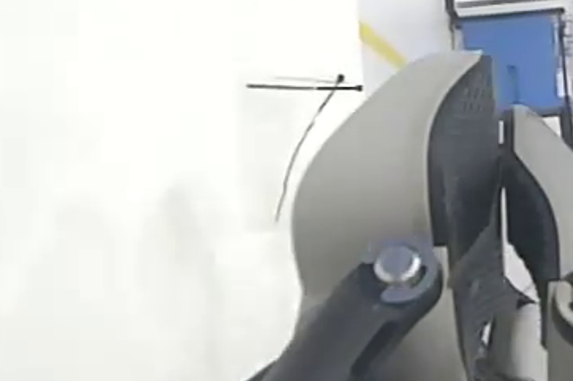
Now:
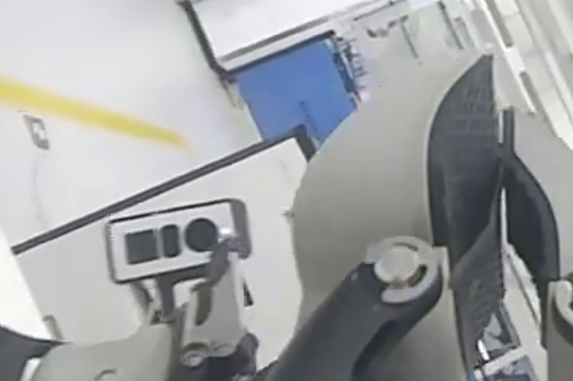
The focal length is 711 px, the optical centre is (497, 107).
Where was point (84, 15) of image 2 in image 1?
out of view
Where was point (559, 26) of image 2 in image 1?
out of view
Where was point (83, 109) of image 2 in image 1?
hidden
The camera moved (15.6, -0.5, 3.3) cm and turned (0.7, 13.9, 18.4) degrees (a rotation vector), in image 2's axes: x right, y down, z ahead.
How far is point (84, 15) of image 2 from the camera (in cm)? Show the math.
In image 1: out of view, so can't triangulate
Depth ≈ 284.7 cm
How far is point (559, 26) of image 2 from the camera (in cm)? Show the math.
In image 1: out of view, so can't triangulate
Depth ≈ 527.0 cm
